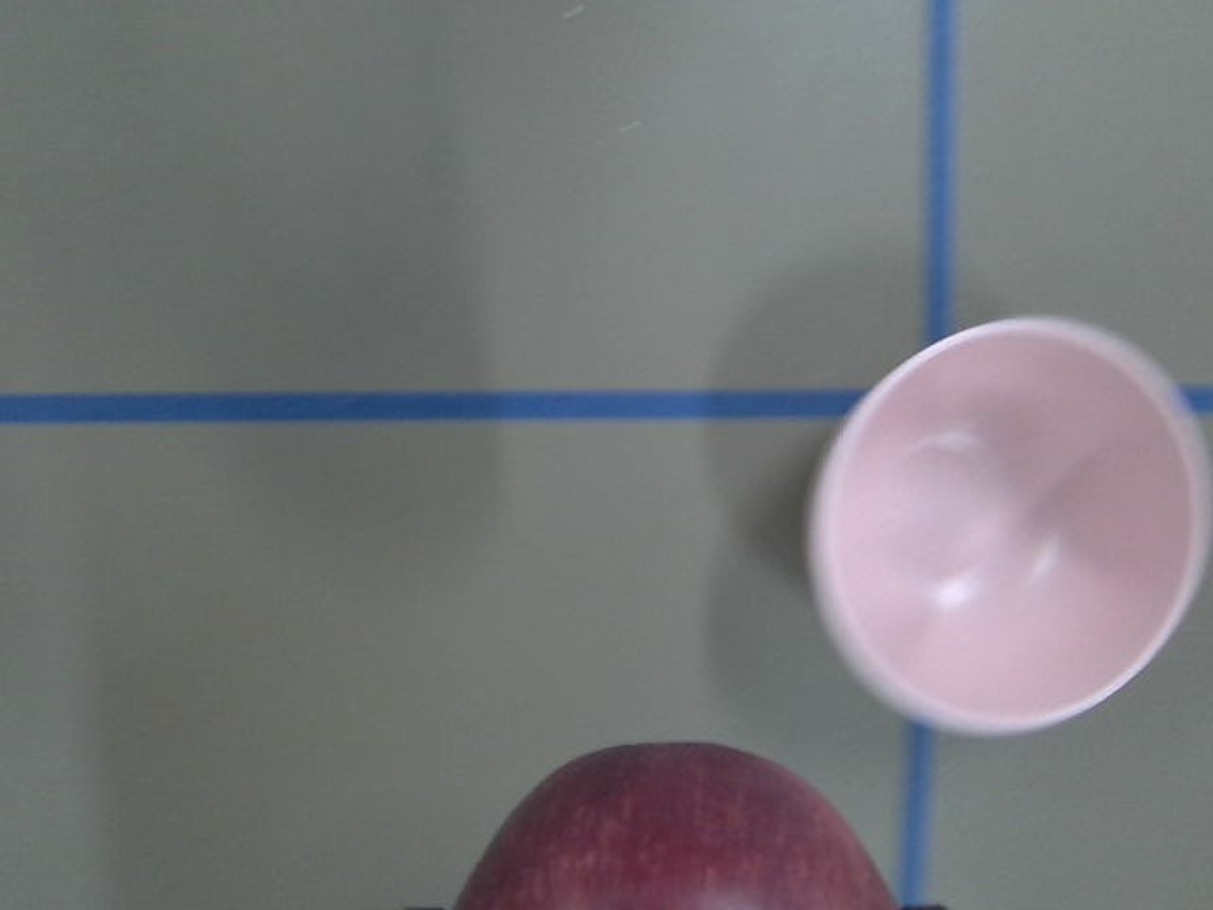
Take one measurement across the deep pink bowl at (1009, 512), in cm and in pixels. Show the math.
Physical size: about 13.0 cm
Edge pixels: (1009, 321), (1009, 732)
Size in pixels = 732 - 321 = 411 px
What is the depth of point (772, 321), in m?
0.316
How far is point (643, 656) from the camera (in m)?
0.319
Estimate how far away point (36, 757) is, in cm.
31.0
